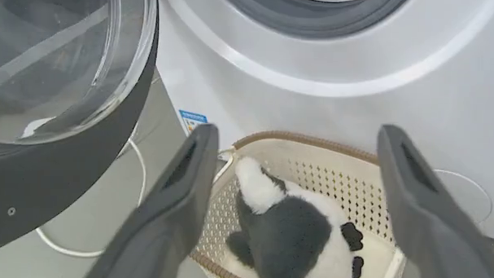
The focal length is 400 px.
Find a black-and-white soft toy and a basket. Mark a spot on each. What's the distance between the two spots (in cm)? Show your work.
Black-and-white soft toy: pixel (297, 240), depth ≈ 50.8 cm
Basket: pixel (330, 168), depth ≈ 60.4 cm
Difference in the image plane ≈ 9.3 cm
Depth difference = 60.4 − 50.8 = 9.6 cm
Distance = √(difference in the image plane² + depth difference²) = √(9.3² + 9.6²) = 13.4 cm
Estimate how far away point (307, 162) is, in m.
0.623
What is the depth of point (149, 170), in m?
0.850
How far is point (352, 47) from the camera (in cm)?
49.7
